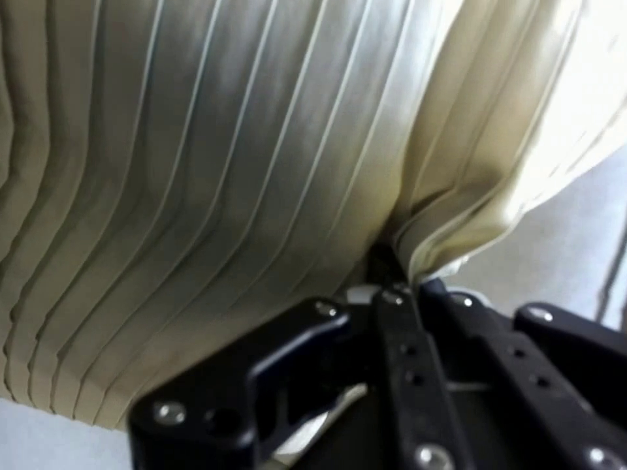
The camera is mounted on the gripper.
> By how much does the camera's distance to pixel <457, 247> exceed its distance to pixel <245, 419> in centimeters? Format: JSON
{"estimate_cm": 5.9}
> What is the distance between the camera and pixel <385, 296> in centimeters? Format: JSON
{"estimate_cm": 13.0}
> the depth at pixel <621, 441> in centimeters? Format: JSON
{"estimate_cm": 7.3}
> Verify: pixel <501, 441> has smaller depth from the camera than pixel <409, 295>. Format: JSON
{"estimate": true}
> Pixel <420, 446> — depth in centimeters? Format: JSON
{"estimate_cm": 7.1}
